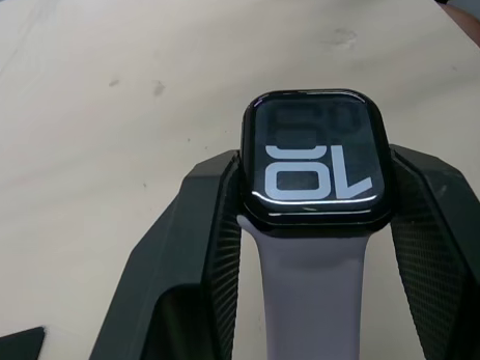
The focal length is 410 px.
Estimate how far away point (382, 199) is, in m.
0.082
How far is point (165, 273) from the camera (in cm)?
6.0
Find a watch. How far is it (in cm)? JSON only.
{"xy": [318, 189], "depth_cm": 8.4}
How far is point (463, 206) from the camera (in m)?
0.069
